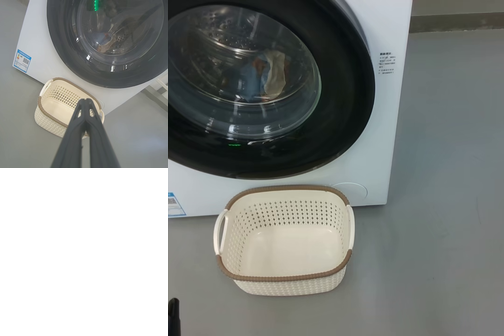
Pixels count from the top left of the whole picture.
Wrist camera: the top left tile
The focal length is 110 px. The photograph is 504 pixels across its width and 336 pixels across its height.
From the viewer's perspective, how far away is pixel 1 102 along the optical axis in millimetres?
457

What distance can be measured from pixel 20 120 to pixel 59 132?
6.44 inches

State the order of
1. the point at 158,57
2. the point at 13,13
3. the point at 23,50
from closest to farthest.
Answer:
the point at 158,57, the point at 23,50, the point at 13,13

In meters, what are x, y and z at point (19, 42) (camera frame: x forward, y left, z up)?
(0.487, 0.274, 0.175)

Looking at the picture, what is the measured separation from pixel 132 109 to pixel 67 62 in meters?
0.825

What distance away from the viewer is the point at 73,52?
441 mm

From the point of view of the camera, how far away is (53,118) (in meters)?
0.400

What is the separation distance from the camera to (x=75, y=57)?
0.449 metres

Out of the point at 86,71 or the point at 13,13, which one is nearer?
the point at 86,71

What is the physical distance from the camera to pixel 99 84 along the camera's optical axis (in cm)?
48.9

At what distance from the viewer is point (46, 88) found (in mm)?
479

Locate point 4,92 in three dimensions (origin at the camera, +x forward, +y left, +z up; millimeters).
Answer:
(491, 338, -35)

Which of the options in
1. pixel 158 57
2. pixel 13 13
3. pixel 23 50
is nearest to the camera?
pixel 158 57

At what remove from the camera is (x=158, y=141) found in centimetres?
93.5

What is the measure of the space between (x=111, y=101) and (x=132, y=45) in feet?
0.982

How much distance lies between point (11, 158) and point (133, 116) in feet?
2.873

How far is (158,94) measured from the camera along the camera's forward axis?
1553 millimetres

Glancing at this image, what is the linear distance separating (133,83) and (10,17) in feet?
3.110

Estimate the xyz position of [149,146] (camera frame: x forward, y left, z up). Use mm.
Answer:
(815, -480, -461)

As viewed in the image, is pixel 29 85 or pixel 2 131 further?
pixel 29 85

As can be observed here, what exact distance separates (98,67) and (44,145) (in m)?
0.371

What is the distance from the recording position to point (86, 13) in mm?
406

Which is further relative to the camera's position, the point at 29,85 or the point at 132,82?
the point at 29,85
